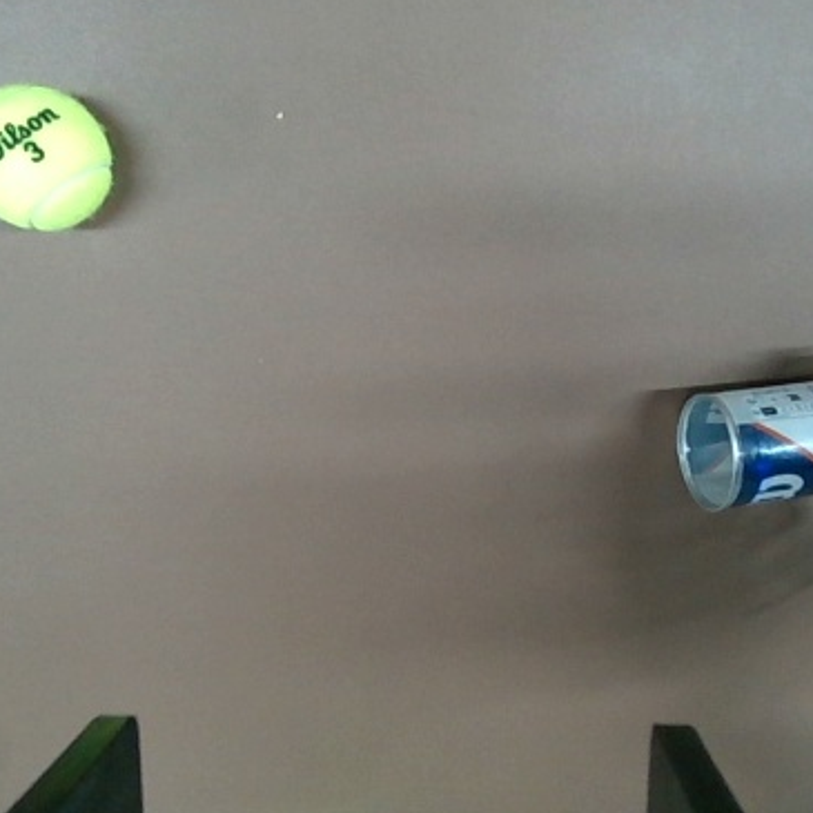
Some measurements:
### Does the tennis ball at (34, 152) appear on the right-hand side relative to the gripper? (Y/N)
N

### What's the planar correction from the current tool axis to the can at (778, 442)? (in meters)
You'd move 0.206 m right and 0.034 m up.

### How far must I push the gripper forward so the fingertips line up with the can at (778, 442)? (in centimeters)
About 35.6 cm along the axis.

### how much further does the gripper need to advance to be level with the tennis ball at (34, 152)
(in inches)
The tennis ball at (34, 152) is 9.8 in ahead.

